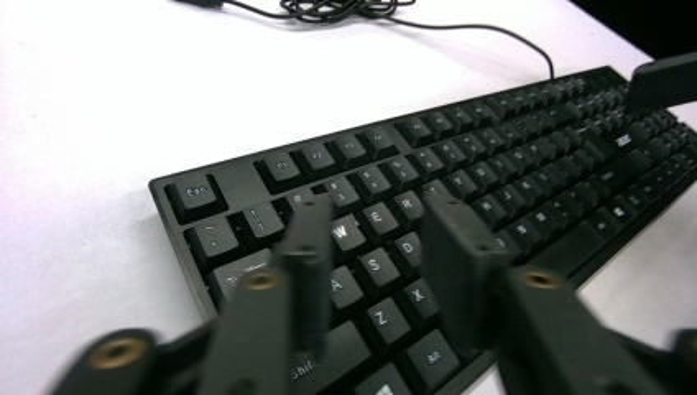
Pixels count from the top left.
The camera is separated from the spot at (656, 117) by 31.1 centimetres.
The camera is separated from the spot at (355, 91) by 24.7 centimetres.
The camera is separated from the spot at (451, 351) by 13.4 centimetres.
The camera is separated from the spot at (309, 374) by 11.4 centimetres.
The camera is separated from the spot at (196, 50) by 22.6 centimetres.
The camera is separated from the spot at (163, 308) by 13.2 centimetres.
